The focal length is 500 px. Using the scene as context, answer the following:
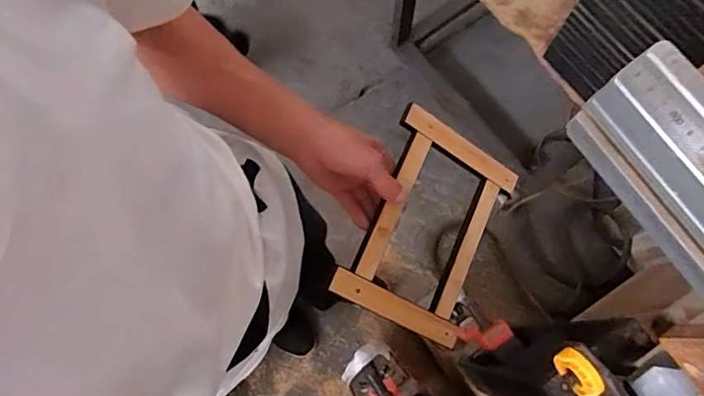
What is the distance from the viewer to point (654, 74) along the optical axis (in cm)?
26.7

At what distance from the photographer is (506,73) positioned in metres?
1.803

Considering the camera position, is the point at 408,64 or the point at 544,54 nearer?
the point at 544,54

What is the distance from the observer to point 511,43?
1797mm

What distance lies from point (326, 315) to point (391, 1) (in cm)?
115.8

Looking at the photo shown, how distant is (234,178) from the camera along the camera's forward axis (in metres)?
0.440

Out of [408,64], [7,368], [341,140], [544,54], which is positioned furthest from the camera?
[408,64]

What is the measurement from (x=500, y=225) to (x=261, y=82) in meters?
1.224

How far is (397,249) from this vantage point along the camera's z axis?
1.555m

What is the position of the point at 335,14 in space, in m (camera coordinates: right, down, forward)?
(-0.064, -0.690, 1.893)

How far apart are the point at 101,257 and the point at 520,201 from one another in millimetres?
1377

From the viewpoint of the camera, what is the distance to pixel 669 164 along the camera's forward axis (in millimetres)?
274

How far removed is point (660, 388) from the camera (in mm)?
466

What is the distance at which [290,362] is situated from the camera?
4.752 ft

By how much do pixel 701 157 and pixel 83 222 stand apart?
0.999ft

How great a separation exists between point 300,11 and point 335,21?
0.162m

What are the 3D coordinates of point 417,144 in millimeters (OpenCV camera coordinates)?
(78, -63, 601)

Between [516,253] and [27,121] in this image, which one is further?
[516,253]

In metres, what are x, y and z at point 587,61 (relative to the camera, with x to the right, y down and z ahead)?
(0.386, -0.224, 0.826)

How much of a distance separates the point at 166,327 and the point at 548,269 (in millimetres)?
1390

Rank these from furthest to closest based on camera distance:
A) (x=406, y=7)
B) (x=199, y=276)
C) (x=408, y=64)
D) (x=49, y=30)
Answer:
(x=408, y=64), (x=406, y=7), (x=199, y=276), (x=49, y=30)

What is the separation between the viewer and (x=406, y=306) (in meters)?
0.578

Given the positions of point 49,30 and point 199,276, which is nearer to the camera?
point 49,30
